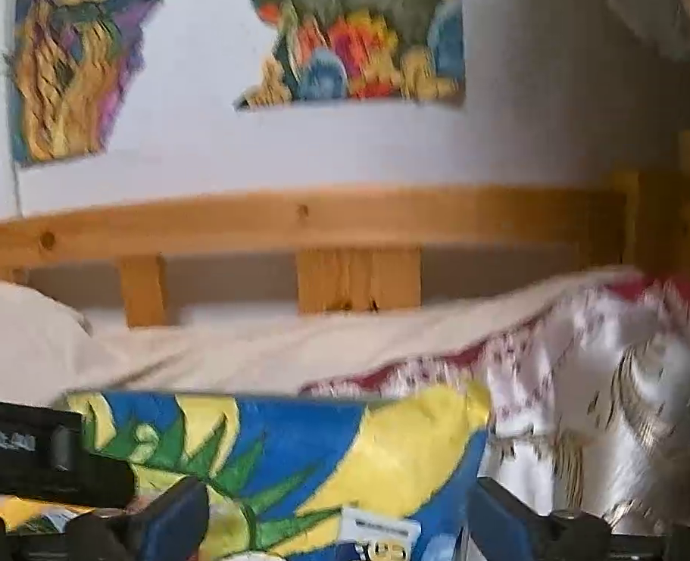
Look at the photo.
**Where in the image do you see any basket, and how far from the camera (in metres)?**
I can't tell, because I don't see any basket.

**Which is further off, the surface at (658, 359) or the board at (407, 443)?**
The board at (407, 443) is farther.

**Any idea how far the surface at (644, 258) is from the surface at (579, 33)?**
Just about 0.243 m.

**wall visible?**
yes

